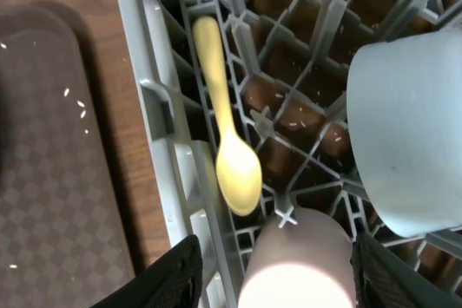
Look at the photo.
1. Lateral offset direction of the dark brown serving tray at (64, 264) relative to the TCP: left or right? Reply in plain English.
The dark brown serving tray at (64, 264) is positioned to the gripper's left.
2. As viewed from the wrist camera, by how much is the dark brown serving tray at (64, 264) above or below the gripper's line? Measure in centimetres. Reply in plain English.
Viewed through the wrist-mounted camera, the dark brown serving tray at (64, 264) is displaced vertically from the gripper's boresight by 11.4 cm down.
3. Along the gripper's forward direction, how far do the fingertips have left to the dark brown serving tray at (64, 264)? Measure in centimetres. Reply in plain English.
The dark brown serving tray at (64, 264) lies ahead of the gripper tips, along the gripper axis, by 10.5 cm.
